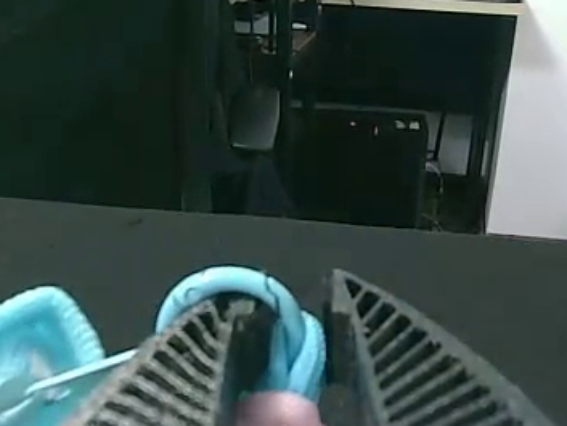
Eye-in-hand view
Depth difference? point (286, 389) vs. point (448, 393).

2.7 centimeters

Has point (8, 34) got more than 150 centimeters of space between it and the camera?
a. Yes
b. No

b. No

How far do you reckon point (333, 349) is from point (8, 87)?
a. 61.9 centimeters
b. 292.7 centimeters
c. 28.5 centimeters
d. 134.6 centimeters

a. 61.9 centimeters

What's the camera depth reading for point (548, 87)?
a. 148.2 centimeters
b. 863.0 centimeters
c. 479.6 centimeters
d. 266.6 centimeters

a. 148.2 centimeters

